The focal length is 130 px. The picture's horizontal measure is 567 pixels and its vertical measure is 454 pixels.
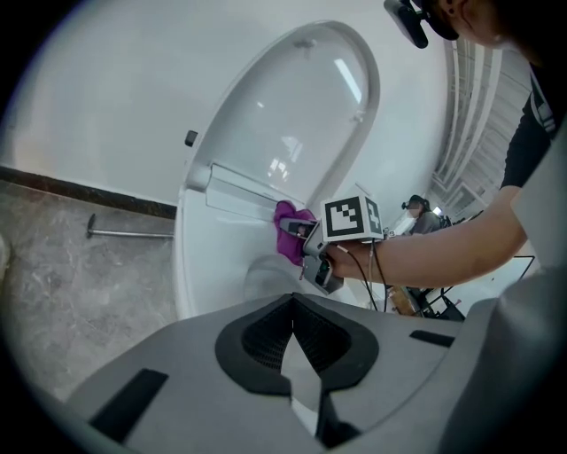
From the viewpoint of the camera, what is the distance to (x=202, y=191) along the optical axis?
0.716 feet

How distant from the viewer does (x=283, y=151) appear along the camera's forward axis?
0.31 meters

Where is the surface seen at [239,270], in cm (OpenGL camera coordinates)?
(-7.1, -6.2, -18.2)

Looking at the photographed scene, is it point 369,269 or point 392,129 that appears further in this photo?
point 392,129

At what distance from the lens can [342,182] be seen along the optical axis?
16.83 inches

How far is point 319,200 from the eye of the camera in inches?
18.75

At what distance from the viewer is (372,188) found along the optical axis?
1257mm

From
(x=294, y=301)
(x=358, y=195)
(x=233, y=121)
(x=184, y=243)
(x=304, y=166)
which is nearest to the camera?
(x=294, y=301)

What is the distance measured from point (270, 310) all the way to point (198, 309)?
8.8 cm

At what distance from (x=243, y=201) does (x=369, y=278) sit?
11.02 inches

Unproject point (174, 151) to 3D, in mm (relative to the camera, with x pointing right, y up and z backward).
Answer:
(-462, 306, -404)

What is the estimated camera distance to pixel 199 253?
0.15 m

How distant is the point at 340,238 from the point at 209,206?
0.708 ft

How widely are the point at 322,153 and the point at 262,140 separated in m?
0.19

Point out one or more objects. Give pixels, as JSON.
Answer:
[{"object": "metal bar", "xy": [129, 234]}]

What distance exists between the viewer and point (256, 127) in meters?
0.23

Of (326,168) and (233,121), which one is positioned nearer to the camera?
(233,121)

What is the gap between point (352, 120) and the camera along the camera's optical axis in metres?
0.33
